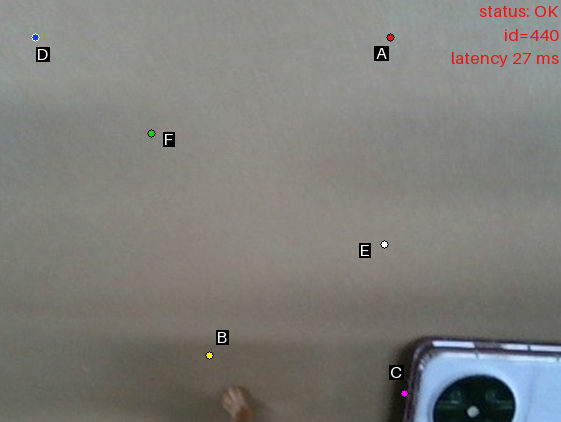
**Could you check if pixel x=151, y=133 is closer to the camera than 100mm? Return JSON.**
{"value": false}

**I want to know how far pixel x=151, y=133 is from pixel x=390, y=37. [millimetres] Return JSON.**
{"value_mm": 87}

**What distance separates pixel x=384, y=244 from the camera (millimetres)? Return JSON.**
{"value_mm": 226}

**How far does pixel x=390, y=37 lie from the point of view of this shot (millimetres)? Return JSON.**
{"value_mm": 211}

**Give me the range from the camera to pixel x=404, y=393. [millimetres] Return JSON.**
{"value_mm": 239}

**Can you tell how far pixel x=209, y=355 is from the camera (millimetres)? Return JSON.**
{"value_mm": 232}

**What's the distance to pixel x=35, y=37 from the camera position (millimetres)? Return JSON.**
{"value_mm": 206}

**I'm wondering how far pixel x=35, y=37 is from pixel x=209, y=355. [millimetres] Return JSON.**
{"value_mm": 128}

